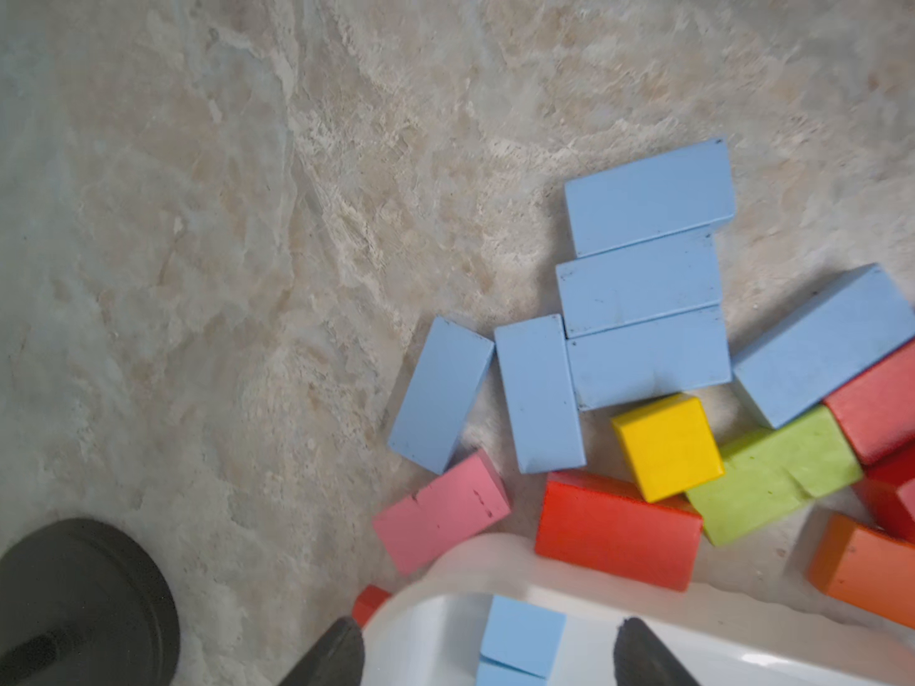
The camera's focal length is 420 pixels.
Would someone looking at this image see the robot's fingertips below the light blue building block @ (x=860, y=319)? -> yes
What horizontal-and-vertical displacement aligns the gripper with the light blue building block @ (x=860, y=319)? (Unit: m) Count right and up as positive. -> (0.134, 0.043)
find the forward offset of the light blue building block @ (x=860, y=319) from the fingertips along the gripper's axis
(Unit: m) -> 0.084
